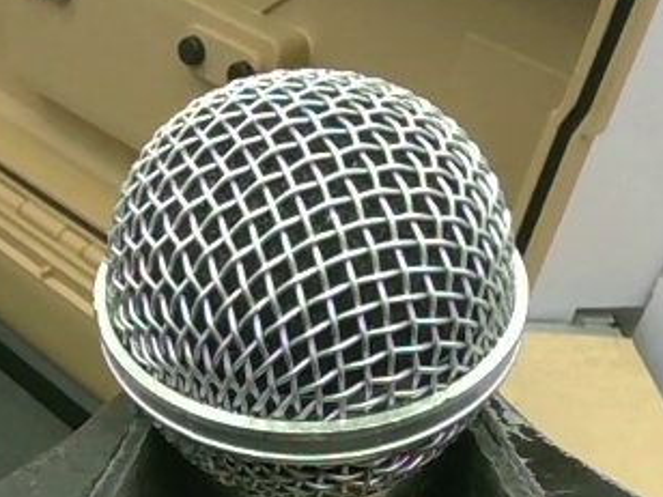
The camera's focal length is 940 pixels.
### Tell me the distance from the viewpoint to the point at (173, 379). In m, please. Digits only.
0.103

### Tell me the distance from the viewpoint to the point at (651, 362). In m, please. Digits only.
0.790

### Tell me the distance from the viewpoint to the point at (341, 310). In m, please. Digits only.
0.097

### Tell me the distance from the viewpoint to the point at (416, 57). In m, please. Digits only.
0.364

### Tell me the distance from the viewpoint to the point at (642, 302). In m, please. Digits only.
0.801

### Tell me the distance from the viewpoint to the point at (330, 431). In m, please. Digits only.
0.098

